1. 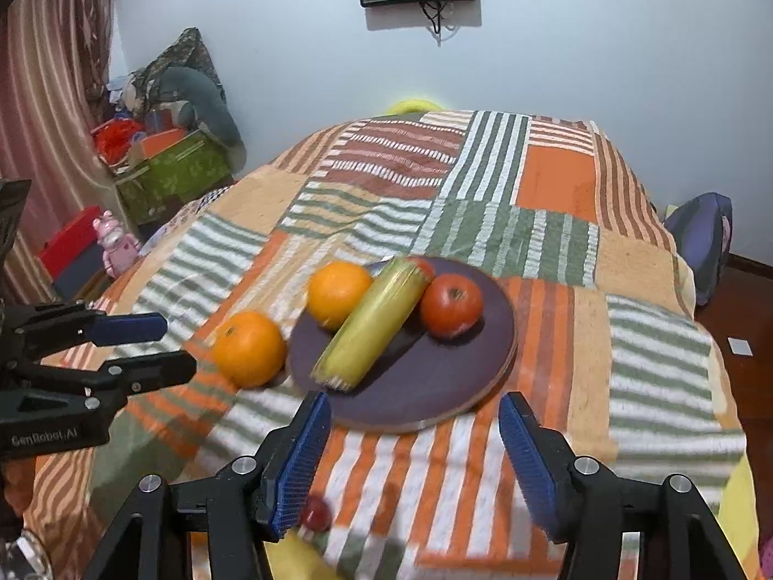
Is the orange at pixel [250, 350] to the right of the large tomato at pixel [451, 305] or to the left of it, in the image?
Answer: left
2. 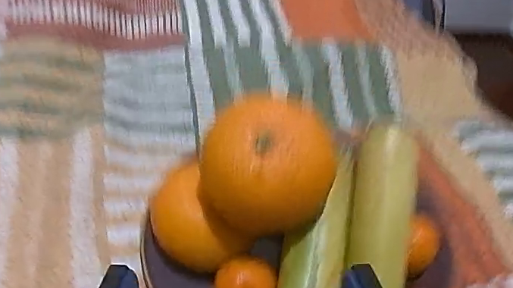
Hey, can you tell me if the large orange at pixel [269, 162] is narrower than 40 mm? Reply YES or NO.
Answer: NO
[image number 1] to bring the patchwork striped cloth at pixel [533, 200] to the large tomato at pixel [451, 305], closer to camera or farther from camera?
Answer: closer
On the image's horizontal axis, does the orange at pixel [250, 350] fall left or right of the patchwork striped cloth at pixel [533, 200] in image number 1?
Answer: left
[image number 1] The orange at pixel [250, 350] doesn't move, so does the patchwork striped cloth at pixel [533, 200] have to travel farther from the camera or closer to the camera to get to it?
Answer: closer
